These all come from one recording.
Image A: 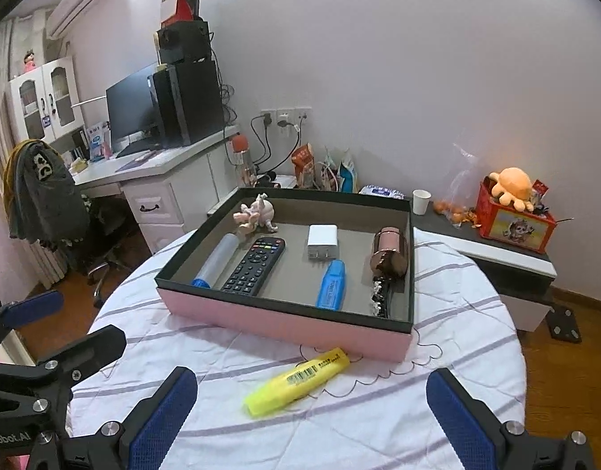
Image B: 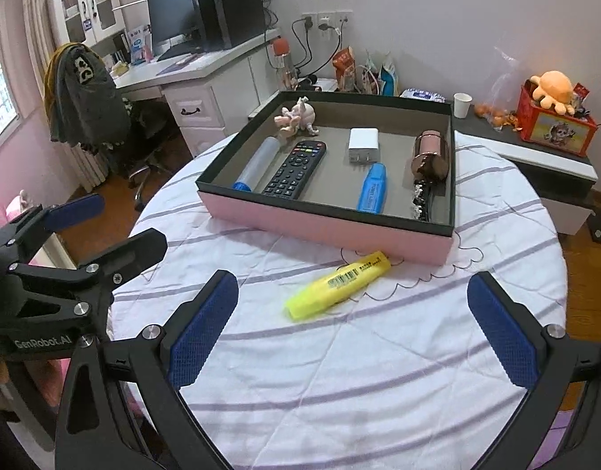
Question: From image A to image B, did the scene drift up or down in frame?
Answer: Up

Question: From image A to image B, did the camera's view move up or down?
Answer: Down

